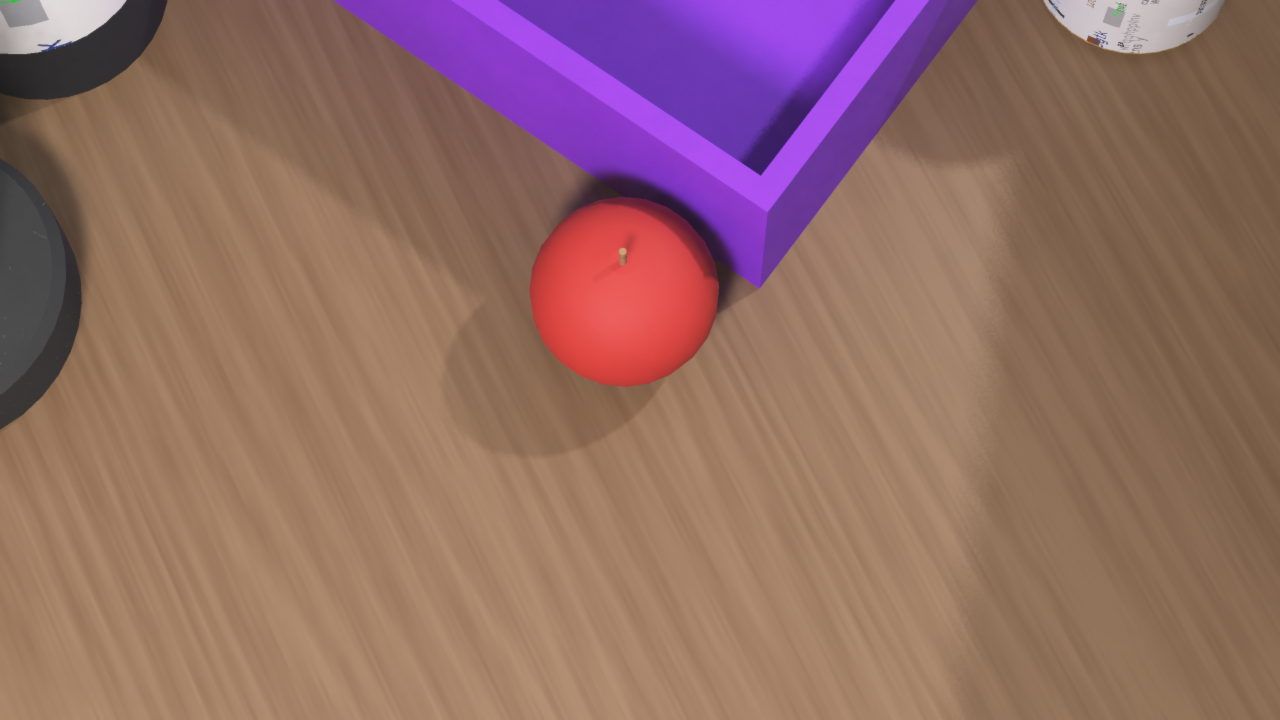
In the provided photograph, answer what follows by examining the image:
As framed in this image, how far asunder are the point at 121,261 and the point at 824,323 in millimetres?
250

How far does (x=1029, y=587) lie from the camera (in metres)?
0.946

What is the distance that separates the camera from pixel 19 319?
941mm

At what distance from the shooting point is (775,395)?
968 millimetres

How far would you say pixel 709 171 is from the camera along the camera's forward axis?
913 mm

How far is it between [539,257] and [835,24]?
153 millimetres

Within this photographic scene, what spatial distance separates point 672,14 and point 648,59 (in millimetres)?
20

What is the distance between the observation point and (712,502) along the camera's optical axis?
95.6 cm

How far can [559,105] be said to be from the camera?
95.2 centimetres

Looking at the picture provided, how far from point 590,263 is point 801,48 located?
139 millimetres

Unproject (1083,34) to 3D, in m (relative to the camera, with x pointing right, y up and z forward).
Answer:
(0.160, 0.117, 1.000)

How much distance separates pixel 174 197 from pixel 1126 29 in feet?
1.129

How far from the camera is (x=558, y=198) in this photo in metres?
0.991

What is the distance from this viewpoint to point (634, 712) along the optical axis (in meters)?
0.933

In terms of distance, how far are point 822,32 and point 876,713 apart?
0.249 m

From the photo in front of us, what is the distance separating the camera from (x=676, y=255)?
36.42 inches

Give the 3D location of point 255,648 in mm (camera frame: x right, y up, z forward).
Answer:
(-130, -98, 941)

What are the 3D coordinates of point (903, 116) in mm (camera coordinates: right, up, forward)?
(95, 88, 1000)
